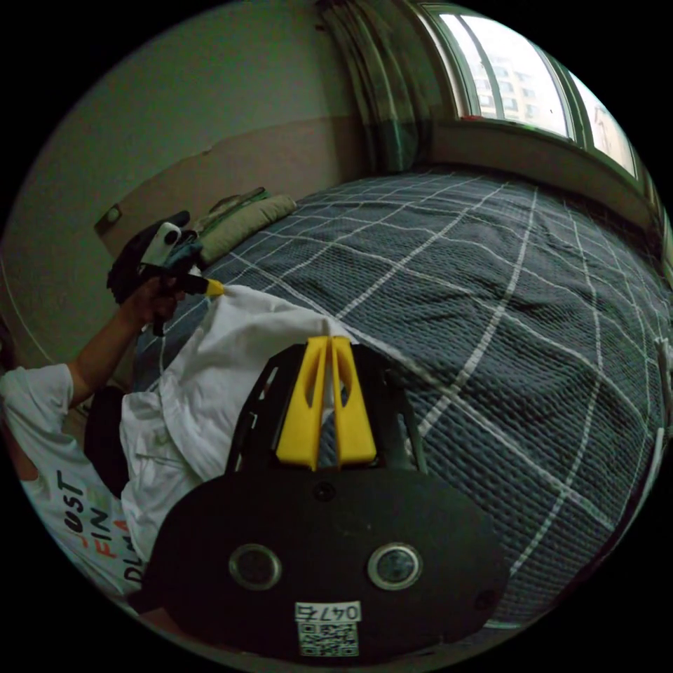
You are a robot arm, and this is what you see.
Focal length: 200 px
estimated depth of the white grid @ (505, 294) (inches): 12
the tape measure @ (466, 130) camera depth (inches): Not in this picture
